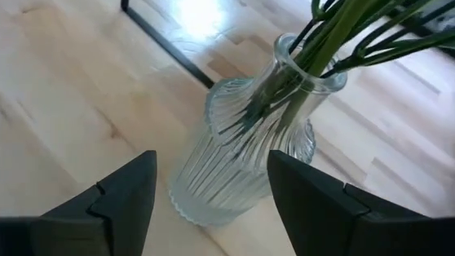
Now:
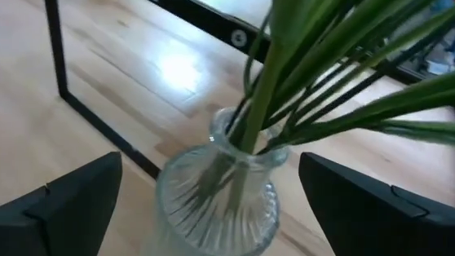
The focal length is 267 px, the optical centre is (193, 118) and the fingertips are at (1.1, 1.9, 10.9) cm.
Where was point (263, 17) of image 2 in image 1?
out of view
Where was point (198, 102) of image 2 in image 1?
[242, 32]
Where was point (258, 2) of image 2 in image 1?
out of view
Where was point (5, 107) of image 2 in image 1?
[76, 11]
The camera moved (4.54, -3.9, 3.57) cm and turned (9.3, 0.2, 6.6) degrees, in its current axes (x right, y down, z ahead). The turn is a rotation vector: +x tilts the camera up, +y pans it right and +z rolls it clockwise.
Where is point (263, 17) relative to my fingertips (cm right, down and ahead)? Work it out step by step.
In image 1: out of view, so can't triangulate
Estimated depth: about 12.9 cm
Right of the camera = (x - centre x) * depth / focal length = (263 - 193) * 12.9 / 267 = 3.4 cm
Down from the camera = (y - centre y) * depth / focal length = (17 - 118) * 12.9 / 267 = -4.9 cm
From the fingertips = (right, down, depth) - fingertips = (3.4, -4.9, 12.9) - (1.1, 1.9, 10.9) = (2.3, -6.8, 2.0) cm
Between the fingers? no
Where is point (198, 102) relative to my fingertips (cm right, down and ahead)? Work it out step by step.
In image 1: (242, 32)
Lens distortion: small
Corrected for the turn = (242, 32) rotated by (-9.3, -0.2, -6.6) degrees = (232, 73)
Disparity in x = 232 - 198 = 34 px
Pixels from centre = 232 - 193 = 39 px
Depth = (focal length * move right - pixels from centre * move ahead) / disparity = (267 * 4.54 - 39 * 3.57) / 34 = (1212.18 - 139.23) / 34 = 1072.95 / 34 = 31.6 cm
Right of the camera = (x - centre x) * depth / focal length = (198 - 193) * 31.6 / 267 = 0.6 cm
Down from the camera = (y - centre y) * depth / focal length = (102 - 118) * 31.6 / 267 = -1.9 cm
From the fingertips = (right, down, depth) - fingertips = (0.6, -1.9, 31.6) - (1.1, 1.9, 10.9) = (-0.5, -3.8, 20.7) cm
Between the fingers? no
